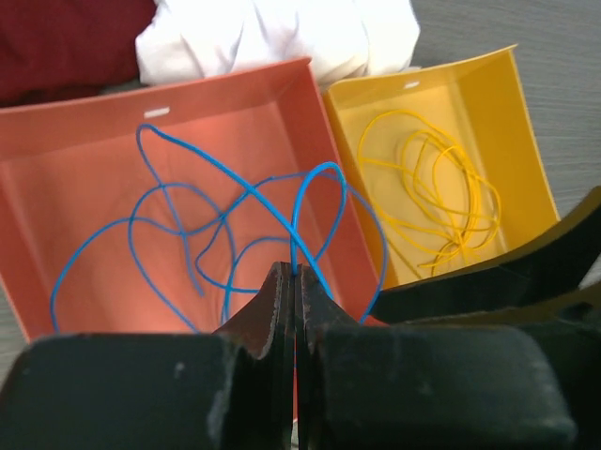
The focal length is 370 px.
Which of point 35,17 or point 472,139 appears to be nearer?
point 35,17

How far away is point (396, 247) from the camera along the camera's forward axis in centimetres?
31.3

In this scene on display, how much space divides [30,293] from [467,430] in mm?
214

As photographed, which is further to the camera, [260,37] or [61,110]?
[260,37]

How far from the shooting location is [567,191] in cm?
41.6

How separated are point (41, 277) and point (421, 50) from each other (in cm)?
35.2

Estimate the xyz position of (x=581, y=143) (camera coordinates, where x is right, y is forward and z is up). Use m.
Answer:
(0.333, 0.433, 0.099)

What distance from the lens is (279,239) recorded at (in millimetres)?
270

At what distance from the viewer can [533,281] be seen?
16.1cm

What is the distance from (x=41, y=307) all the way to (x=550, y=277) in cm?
24.8

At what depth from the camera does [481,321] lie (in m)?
0.123

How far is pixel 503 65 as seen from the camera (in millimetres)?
307

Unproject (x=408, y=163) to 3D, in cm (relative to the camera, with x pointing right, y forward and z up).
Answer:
(9.5, 32.5, 5.6)

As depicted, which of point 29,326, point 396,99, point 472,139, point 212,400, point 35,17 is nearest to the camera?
point 212,400

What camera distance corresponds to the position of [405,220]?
0.319 metres

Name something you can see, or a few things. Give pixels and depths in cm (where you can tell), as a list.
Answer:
- orange bin (84, 141): 21.9 cm
- blue cable (294, 234)
- loose yellow cable (441, 187)
- yellow bin (507, 122): 32.1 cm

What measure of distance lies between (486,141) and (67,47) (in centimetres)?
33.6

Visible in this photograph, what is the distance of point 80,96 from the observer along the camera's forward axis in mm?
210
